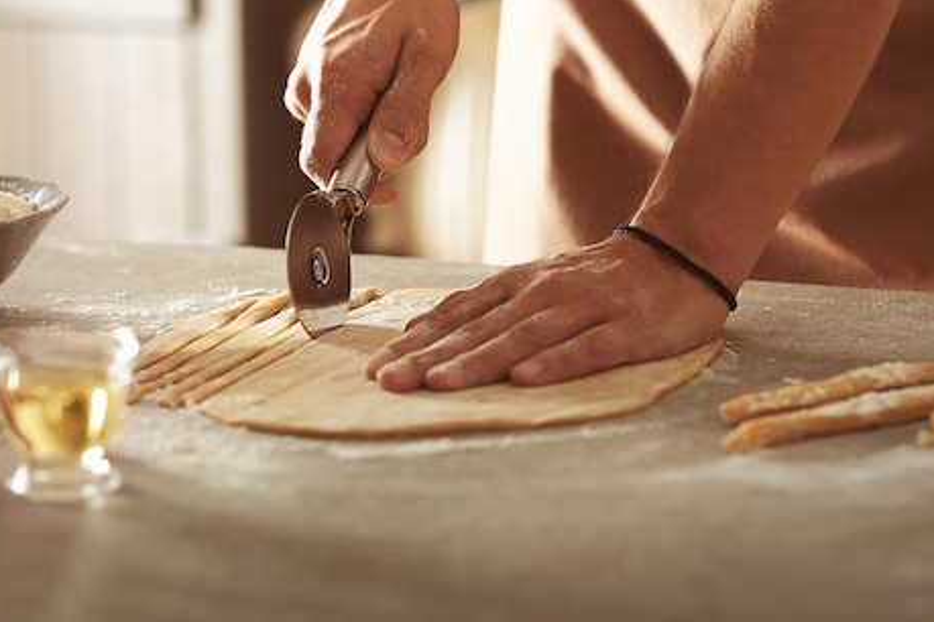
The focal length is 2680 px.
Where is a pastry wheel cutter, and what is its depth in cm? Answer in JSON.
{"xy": [328, 240], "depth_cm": 142.5}
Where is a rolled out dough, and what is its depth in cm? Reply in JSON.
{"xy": [375, 411], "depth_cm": 127.3}
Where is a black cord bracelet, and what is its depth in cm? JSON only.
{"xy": [680, 261], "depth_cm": 140.6}
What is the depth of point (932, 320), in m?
1.458
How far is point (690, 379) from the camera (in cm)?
133.6
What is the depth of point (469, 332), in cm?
135.5
